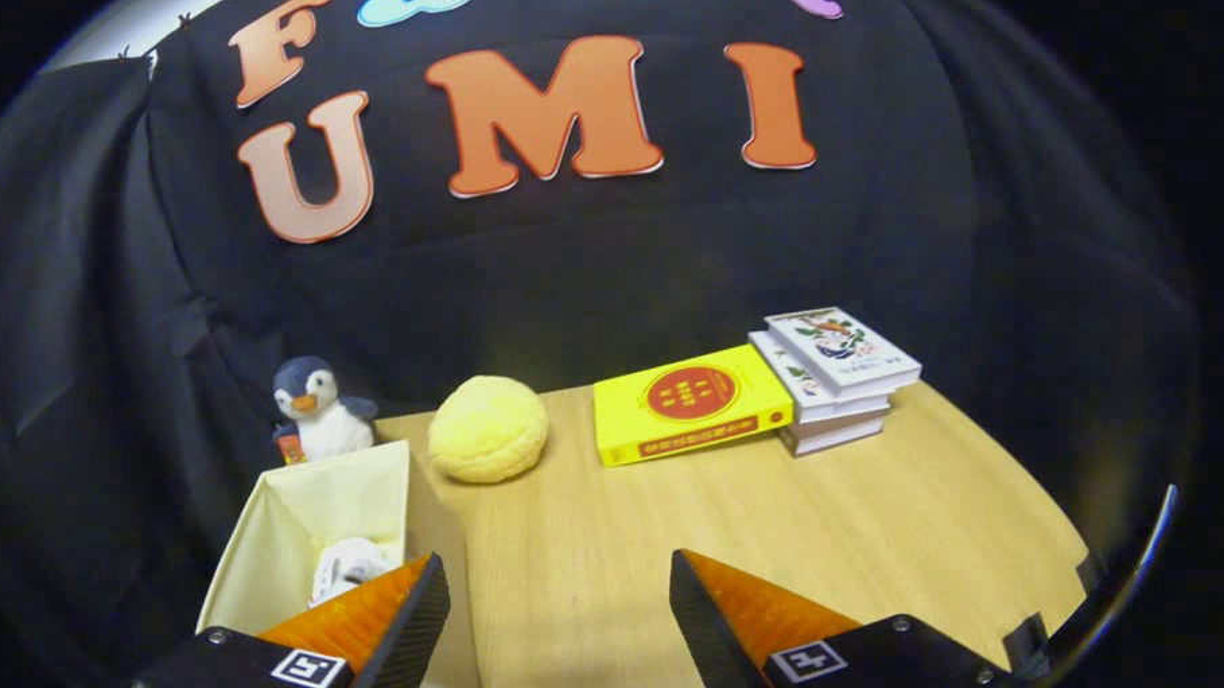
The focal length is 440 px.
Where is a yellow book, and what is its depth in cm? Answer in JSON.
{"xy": [688, 408], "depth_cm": 58.3}
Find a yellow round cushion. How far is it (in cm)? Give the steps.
Location: (488, 427)
Edge pixels: (430, 430), (548, 430)
Apparent size = 548 - 430 = 118 px
Actual size ~ 15.8 cm
Depth = focal length * actual size / apparent size = 440 * 15.8 / 118 = 58.9 cm
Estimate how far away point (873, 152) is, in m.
0.583
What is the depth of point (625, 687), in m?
0.295
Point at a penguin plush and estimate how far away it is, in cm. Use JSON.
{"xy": [319, 408], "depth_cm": 60.2}
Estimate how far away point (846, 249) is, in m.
0.704
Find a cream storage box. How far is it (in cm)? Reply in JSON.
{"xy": [311, 527], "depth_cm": 41.9}
